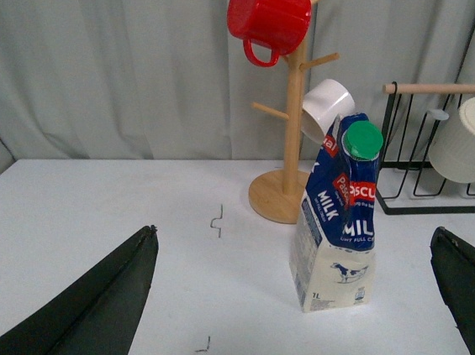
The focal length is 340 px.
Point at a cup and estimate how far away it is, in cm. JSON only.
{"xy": [269, 14], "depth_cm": 32.9}
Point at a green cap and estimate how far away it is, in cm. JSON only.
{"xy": [362, 138], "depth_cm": 26.4}
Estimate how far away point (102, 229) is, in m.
0.461
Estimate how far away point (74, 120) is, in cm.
54.8
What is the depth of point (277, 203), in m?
0.489
